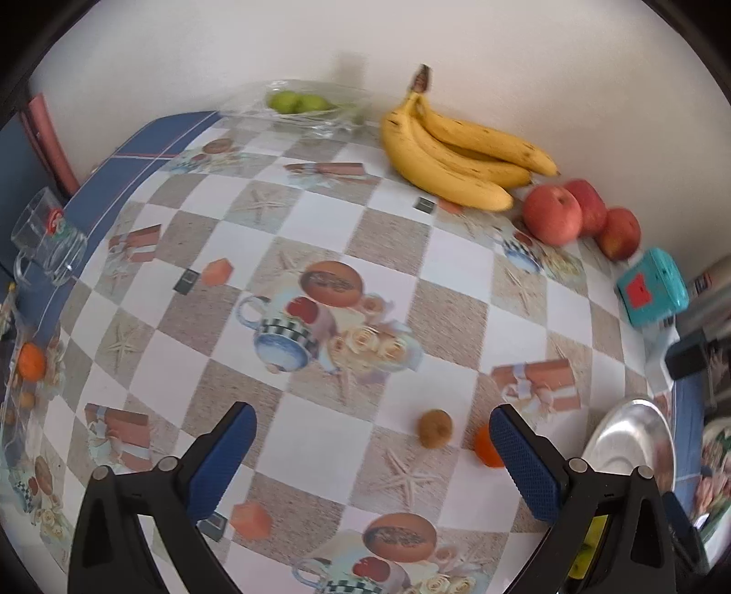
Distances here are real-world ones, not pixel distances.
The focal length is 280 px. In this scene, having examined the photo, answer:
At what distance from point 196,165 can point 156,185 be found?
6.0 centimetres

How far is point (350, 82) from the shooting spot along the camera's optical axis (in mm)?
295

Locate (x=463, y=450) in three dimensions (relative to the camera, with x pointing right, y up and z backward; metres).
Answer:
(0.068, -0.094, -0.182)

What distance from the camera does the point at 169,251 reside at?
223 millimetres

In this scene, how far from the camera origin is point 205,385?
18.2 cm

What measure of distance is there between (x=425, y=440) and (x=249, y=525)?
0.452 ft

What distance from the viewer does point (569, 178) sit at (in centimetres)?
30.4

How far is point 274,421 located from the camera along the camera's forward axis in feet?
0.585

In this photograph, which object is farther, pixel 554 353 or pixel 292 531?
pixel 554 353

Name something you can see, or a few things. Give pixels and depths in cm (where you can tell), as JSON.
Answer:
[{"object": "glass mug", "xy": [46, 238]}, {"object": "small brown fruit", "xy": [434, 427], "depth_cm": 16.7}]

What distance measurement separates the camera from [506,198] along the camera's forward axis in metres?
0.257

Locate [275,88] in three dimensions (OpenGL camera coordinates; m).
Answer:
(-0.145, 0.358, -0.301)

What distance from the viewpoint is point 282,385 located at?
7.47 inches

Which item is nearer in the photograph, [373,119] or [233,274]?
[233,274]

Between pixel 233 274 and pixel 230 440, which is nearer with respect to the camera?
pixel 230 440

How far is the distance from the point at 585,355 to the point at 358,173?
12.25 inches

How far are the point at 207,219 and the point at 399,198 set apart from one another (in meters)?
0.201

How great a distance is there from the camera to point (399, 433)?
184 millimetres
